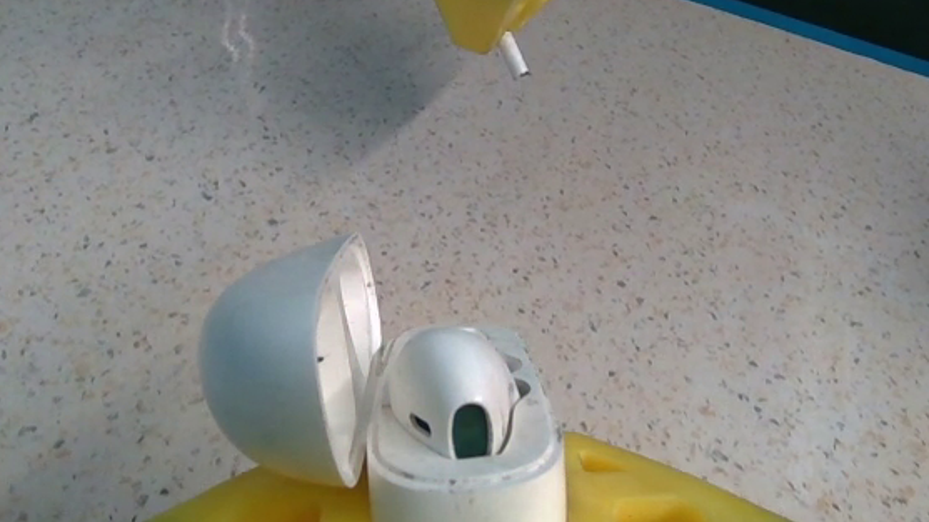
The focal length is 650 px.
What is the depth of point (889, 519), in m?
0.21
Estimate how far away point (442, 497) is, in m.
0.06
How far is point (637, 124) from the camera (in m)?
0.36
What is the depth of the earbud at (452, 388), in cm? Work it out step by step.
Real size ≈ 1.3 cm
Edge pixels: (452, 327), (452, 457)
Size in pixels = 457 − 327 = 130 px
Distance = focal length × real size / size in pixels = 650 × 1.3 / 130 = 6.5 cm
